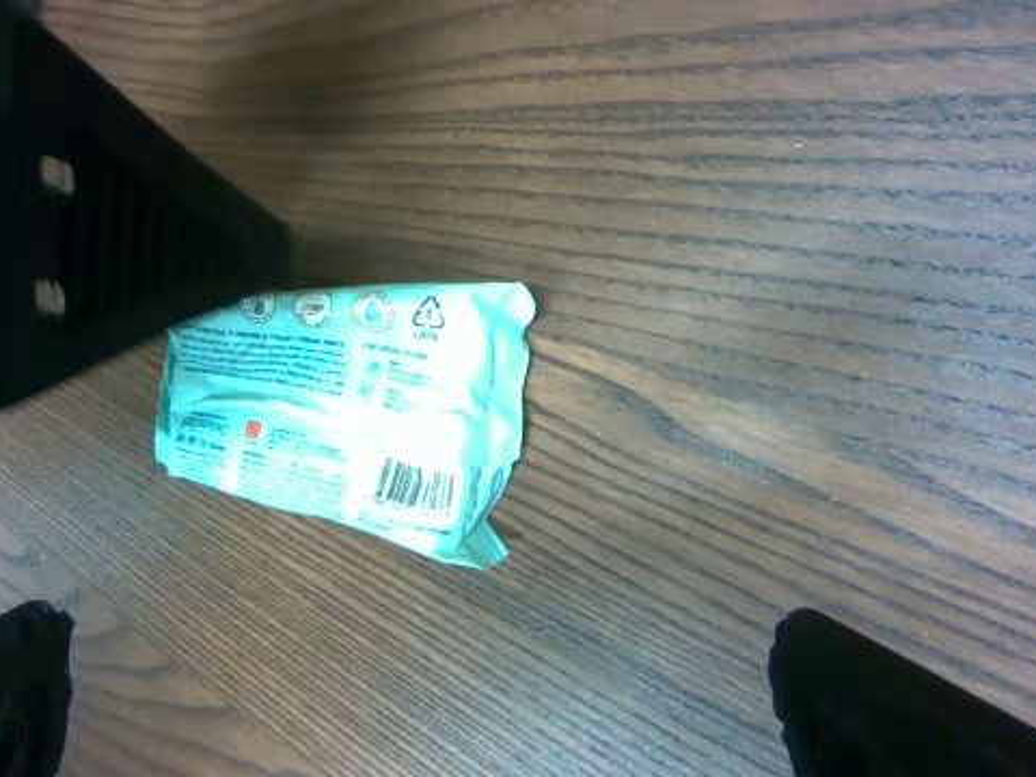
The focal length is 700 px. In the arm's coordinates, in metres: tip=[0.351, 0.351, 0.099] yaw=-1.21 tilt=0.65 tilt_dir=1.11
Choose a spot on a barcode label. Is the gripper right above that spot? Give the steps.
Barcode label: pixel (417, 488)
Going straight down, the gripper lands at: (622, 526)
Gap right in the image ≈ -0.058 m
Gap up in the image ≈ 0.009 m
Image right, in the arm's axes = (cos(yaw), sin(yaw)) = (cos(-1.21), sin(-1.21)) = (0.353, -0.936)
Image up, in the arm's axes = (-sin(yaw), cos(yaw)) = (0.936, 0.353)
Move = gap right * image right + gap up * image up = -0.058 * (0.353, -0.936) + 0.009 * (0.936, 0.353) = (-0.012, 0.057) m
New position = tip + move = (0.351, 0.351) + (-0.012, 0.057) = (0.339, 0.408) m
Length of the move = sqrt((-0.012)^2 + 0.057^2) = 0.058 m
Lined up (within 0.02 m)? 0.058 >= 0.02, so no
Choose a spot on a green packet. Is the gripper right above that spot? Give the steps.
Green packet: pixel (342, 406)
Going straight down, the gripper lands at: (622, 526)
Gap right in the image ≈ -0.081 m
Gap up in the image ≈ 0.033 m
Image right, in the arm's axes = (cos(yaw), sin(yaw)) = (cos(-1.21), sin(-1.21)) = (0.353, -0.936)
Image up, in the arm's axes = (-sin(yaw), cos(yaw)) = (0.936, 0.353)
Move = gap right * image right + gap up * image up = -0.081 * (0.353, -0.936) + 0.033 * (0.936, 0.353) = (0.002, 0.087) m
New position = tip + move = (0.351, 0.351) + (0.002, 0.087) = (0.353, 0.438) m
Length of the move = sqrt(0.002^2 + 0.087^2) = 0.087 m
Lined up (within 0.02 m)? 0.087 >= 0.02, so no
